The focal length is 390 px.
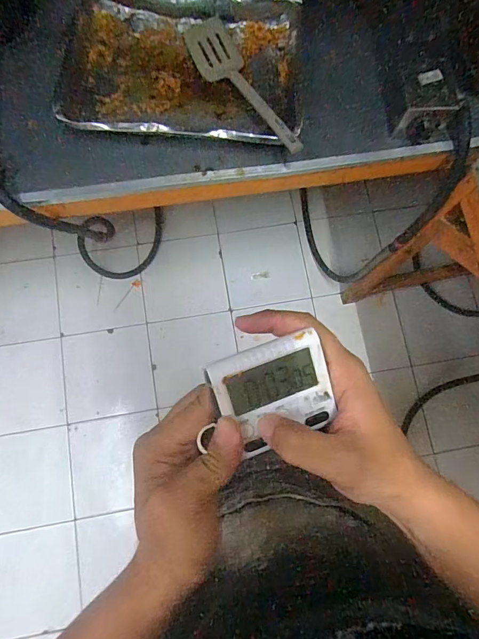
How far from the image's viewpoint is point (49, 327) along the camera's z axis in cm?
139.2

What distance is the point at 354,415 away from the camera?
0.748 ft

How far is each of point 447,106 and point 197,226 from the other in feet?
3.092

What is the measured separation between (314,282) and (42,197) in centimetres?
101.5

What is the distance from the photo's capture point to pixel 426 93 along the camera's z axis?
2.053 feet

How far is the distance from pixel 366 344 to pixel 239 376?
50.47 inches

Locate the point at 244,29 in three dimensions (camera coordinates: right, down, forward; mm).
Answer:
(9, -510, 690)

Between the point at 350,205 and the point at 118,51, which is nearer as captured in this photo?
the point at 118,51

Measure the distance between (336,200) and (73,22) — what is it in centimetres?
102.0

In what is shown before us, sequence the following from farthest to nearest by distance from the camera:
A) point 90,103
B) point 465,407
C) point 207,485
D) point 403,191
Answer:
point 403,191, point 465,407, point 90,103, point 207,485

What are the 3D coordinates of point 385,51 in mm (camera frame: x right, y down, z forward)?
(233, -426, 625)

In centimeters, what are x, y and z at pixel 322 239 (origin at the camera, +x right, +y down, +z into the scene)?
(31.3, -30.3, 148.2)

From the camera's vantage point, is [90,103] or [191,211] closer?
[90,103]

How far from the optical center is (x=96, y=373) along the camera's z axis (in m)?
1.353

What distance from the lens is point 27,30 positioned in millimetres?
599

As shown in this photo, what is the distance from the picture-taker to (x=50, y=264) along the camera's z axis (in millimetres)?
1410

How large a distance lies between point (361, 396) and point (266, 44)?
695 mm

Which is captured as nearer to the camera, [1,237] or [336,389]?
[336,389]

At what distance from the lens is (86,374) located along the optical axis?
4.433 ft

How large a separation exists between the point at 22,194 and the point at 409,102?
638 millimetres

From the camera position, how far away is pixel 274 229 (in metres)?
1.476

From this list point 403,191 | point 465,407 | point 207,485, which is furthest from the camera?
point 403,191

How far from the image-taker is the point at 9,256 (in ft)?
4.599
